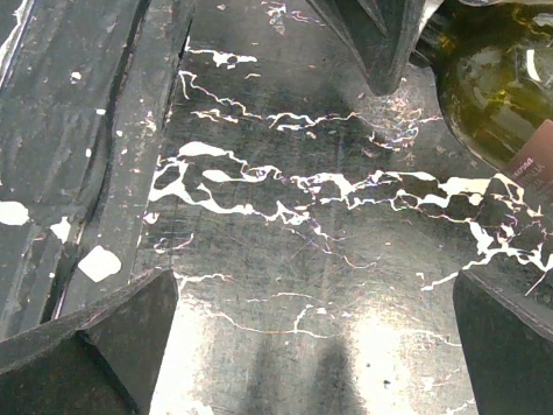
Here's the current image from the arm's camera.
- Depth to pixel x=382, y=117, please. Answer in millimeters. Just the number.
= 306
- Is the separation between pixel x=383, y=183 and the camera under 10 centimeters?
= No
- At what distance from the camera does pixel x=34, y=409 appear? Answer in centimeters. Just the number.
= 7.9
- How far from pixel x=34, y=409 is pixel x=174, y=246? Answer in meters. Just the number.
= 0.203
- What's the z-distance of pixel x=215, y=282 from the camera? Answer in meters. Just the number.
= 0.274
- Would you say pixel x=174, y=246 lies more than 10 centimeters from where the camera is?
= Yes
